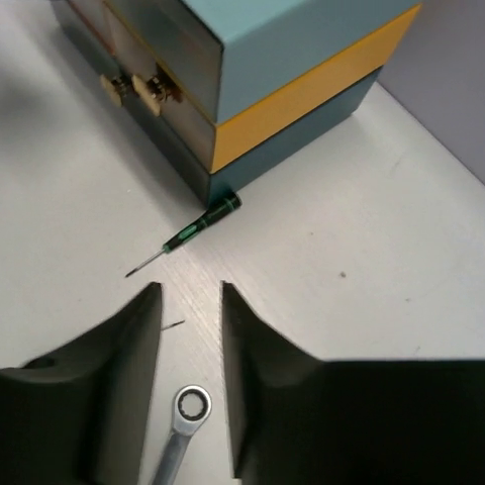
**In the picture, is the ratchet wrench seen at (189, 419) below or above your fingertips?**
below

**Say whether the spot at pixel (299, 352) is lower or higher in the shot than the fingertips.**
lower

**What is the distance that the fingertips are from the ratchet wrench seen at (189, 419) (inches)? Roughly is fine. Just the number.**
10

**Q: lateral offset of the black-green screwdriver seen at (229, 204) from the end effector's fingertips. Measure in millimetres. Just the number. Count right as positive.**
+28

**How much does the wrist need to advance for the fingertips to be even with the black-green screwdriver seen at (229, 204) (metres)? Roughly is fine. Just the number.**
0.23

